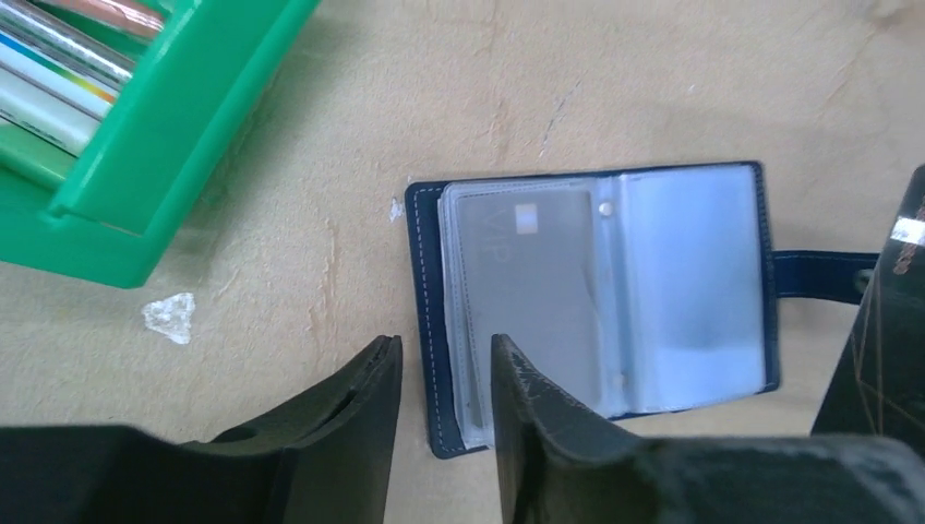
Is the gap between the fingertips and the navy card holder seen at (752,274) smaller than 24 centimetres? yes
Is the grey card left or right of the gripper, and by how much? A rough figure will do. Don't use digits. three centimetres right
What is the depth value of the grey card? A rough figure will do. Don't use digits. eighteen centimetres
